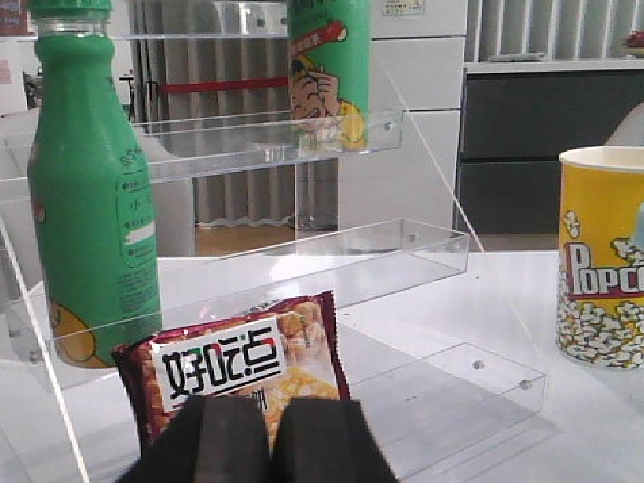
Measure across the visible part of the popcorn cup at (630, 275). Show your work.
Real size ≈ 19.5 cm
Endpoints: (629, 368), (632, 148)
Apparent size = √((632 − 629)² + (368 − 148)²) = 220 px
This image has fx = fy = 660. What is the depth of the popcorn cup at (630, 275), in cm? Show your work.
Distance = focal length × real size / apparent size = 660 × 19.5 / 220 = 58.5 cm
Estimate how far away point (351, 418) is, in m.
0.11
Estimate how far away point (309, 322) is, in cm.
40.5
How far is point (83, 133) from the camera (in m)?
0.35
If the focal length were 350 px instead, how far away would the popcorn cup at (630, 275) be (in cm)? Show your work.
Distance = focal length × real size / apparent size = 350 × 19.5 / 220 = 31.0 cm
